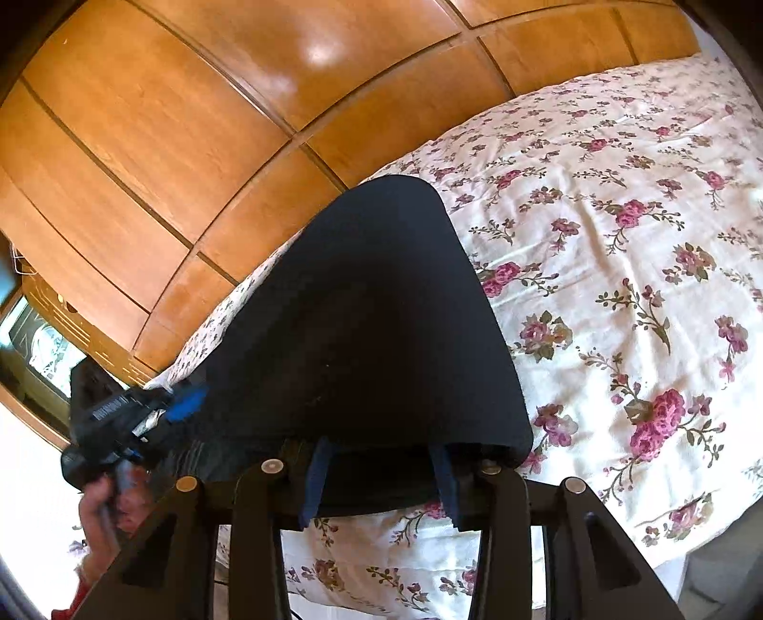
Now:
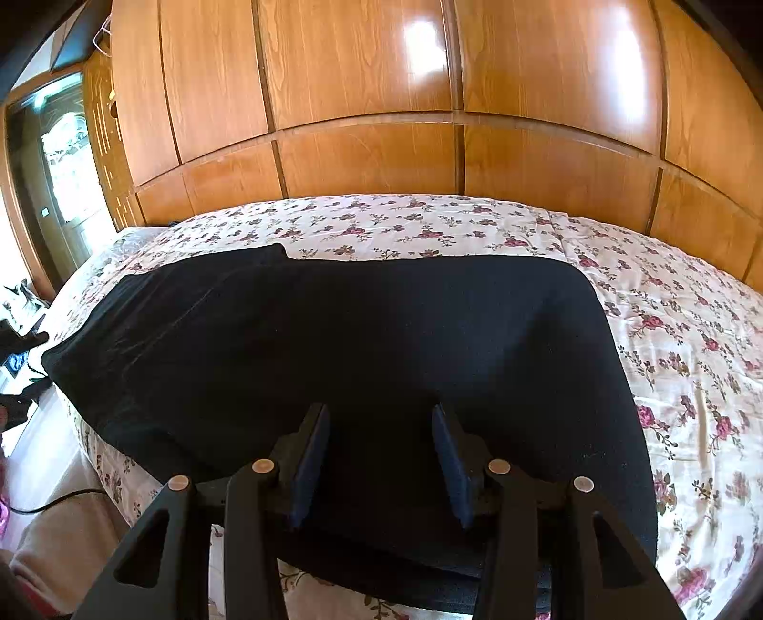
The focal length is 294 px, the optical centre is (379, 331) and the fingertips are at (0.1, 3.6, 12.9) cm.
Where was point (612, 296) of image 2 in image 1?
[465, 188]
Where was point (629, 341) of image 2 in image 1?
[484, 215]
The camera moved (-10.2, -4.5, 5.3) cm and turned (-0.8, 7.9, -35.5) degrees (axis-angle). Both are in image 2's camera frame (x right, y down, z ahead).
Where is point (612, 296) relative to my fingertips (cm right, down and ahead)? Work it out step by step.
Match in image 1: (465, 188)
Lens distortion: too large to triangulate
Depth by eye: about 20.9 cm
Right of the camera: about 21.7 cm
Down from the camera: about -3.2 cm
From the fingertips = (right, down, depth) - fingertips = (21.7, -3.2, 20.9) - (0.1, 3.6, 12.9) = (21.6, -6.8, 8.0) cm
Between the fingers? no
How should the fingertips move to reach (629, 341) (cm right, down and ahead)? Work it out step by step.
Match in image 1: (484, 215)
Lens distortion: too large to triangulate
Depth by eye: about 16.7 cm
Right of the camera: about 19.4 cm
Down from the camera: about 0.7 cm
From the fingertips = (right, down, depth) - fingertips = (19.4, 0.7, 16.7) - (0.1, 3.6, 12.9) = (19.3, -2.9, 3.8) cm
Between the fingers? no
